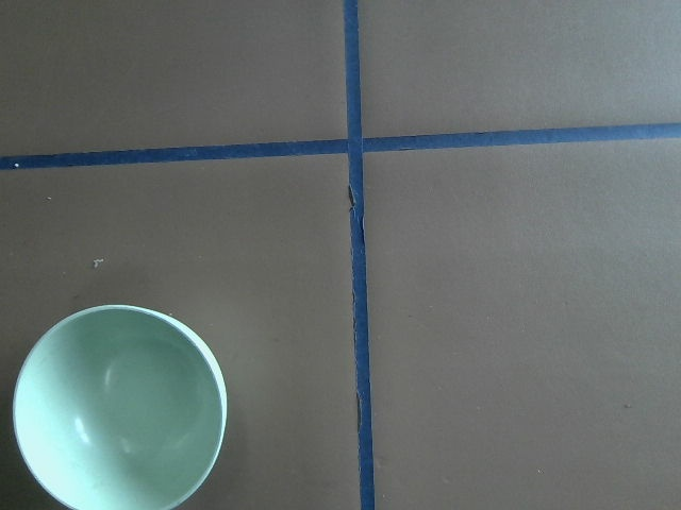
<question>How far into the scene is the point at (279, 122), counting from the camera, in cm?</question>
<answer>35.8 centimetres</answer>
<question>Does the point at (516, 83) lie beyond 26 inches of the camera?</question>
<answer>No</answer>
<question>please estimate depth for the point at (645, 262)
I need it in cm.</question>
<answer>34.8 centimetres</answer>
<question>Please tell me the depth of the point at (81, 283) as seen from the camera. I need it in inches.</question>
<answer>14.4 inches</answer>
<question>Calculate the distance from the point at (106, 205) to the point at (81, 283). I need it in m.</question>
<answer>0.061 metres</answer>
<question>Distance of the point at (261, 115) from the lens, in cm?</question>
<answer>35.8 centimetres</answer>
